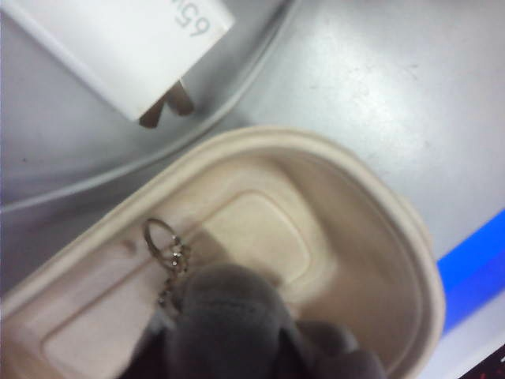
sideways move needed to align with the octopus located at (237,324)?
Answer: 0.4 cm to the right
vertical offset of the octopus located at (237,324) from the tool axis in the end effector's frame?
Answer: 0.8 cm up
